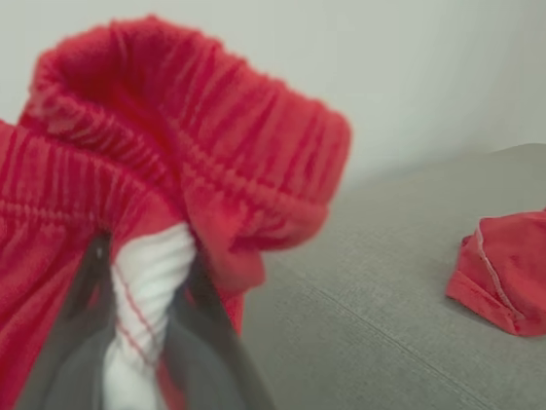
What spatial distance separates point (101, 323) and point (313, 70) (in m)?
0.633

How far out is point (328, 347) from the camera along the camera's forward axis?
48.9cm

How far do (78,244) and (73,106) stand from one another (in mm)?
29

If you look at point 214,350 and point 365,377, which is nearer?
point 214,350

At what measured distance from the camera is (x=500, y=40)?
1.071 metres

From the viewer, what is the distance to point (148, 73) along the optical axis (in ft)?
0.265

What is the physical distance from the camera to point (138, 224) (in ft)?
0.285

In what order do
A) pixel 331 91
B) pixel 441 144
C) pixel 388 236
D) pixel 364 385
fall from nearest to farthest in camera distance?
pixel 364 385
pixel 388 236
pixel 331 91
pixel 441 144

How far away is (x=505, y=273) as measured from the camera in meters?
0.471

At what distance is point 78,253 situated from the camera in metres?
0.092

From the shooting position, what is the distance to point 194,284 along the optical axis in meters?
0.090

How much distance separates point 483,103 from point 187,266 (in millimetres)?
1201

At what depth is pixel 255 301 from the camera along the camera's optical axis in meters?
0.539

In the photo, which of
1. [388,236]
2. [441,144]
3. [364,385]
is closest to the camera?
[364,385]

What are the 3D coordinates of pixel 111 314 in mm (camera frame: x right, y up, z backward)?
(-27, -19, -80)

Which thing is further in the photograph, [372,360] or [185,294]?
[372,360]

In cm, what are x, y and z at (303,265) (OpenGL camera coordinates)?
(3.1, -6.3, -53.1)

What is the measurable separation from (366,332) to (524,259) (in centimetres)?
14.5

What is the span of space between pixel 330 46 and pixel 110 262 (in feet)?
2.096

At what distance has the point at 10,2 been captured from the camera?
0.340 m

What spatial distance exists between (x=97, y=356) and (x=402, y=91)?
86.9cm

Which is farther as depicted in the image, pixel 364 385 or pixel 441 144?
pixel 441 144

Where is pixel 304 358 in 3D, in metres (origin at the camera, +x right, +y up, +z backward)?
(0.029, -0.152, -0.502)
